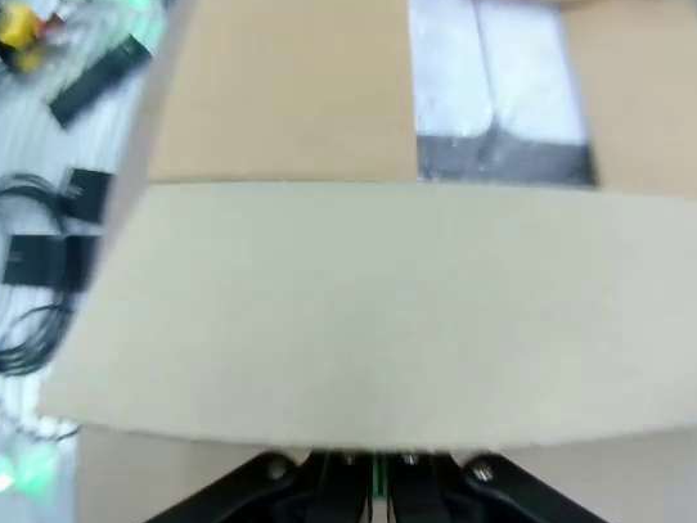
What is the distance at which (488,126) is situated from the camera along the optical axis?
248mm

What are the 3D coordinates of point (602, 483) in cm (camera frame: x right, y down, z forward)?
(16.6, 14.5, 24.9)

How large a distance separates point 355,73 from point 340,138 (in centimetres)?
3.8

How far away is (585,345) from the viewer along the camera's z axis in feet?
0.391

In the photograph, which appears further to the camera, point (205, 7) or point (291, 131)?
point (205, 7)

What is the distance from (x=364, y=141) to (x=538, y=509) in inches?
6.40

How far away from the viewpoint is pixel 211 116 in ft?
0.682

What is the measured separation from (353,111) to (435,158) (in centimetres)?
8.0

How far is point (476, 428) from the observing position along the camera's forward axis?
0.096 metres

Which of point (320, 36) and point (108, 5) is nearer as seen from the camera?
point (320, 36)

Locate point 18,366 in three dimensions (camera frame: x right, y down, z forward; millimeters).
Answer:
(-367, 115, 417)

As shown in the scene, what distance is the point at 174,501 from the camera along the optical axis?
25.3 cm

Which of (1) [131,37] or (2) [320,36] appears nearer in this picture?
(2) [320,36]

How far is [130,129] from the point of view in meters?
0.329

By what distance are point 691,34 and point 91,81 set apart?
0.643 m

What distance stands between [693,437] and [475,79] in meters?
0.293

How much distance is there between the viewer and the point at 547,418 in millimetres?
100

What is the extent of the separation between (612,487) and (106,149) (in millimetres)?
604

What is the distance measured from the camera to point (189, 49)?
226 millimetres

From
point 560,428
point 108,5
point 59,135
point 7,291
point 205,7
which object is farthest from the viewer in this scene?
point 108,5

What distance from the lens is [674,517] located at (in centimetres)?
23.6

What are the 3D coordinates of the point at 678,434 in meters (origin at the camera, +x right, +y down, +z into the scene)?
(0.234, 0.122, 0.255)

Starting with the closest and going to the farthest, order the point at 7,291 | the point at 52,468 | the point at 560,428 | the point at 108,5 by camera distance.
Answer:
the point at 560,428 → the point at 52,468 → the point at 7,291 → the point at 108,5
